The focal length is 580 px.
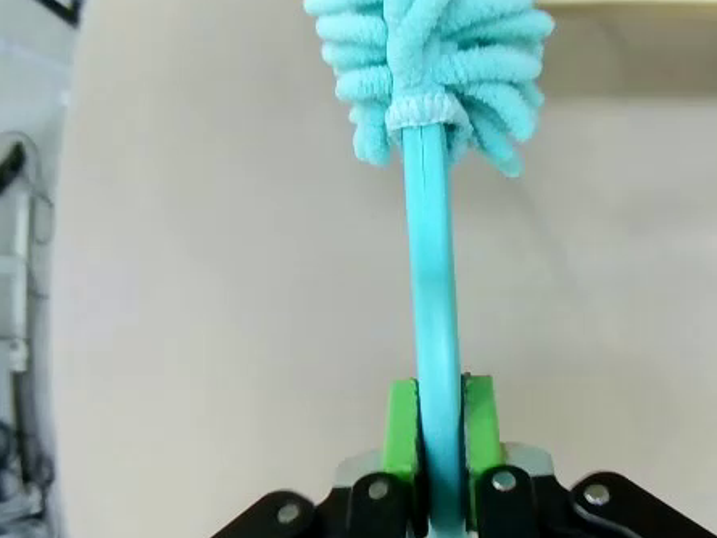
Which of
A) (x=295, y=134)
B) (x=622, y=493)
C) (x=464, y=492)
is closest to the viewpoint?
(x=622, y=493)

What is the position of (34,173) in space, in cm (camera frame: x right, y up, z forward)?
(-114.0, 32.1, 182.2)

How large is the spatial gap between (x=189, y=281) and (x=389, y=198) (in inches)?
6.84

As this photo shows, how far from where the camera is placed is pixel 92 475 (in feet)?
1.611

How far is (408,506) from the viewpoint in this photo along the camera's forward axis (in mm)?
104

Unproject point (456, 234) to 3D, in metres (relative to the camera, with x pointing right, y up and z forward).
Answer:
(0.063, 0.022, 0.369)

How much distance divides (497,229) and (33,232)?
187.9 cm

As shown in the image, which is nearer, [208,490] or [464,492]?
[464,492]

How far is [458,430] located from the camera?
4.97 inches

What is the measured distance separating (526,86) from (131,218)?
1.353ft

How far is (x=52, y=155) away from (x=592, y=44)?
1.893 metres

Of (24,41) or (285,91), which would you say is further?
(24,41)

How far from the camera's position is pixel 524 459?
0.114 meters

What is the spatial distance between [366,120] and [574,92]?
25.7cm

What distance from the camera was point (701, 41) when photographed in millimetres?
310

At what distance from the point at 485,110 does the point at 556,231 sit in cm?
23.2

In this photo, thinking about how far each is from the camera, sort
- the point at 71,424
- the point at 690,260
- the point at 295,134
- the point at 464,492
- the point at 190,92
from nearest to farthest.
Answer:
the point at 464,492, the point at 690,260, the point at 295,134, the point at 190,92, the point at 71,424

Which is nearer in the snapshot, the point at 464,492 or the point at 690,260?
the point at 464,492

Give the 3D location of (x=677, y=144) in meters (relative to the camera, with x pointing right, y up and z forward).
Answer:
(0.195, 0.076, 0.317)

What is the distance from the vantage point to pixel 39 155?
181.7 centimetres

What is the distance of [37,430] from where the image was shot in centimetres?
174.2

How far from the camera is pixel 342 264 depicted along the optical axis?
1.308ft

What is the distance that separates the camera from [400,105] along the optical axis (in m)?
0.123
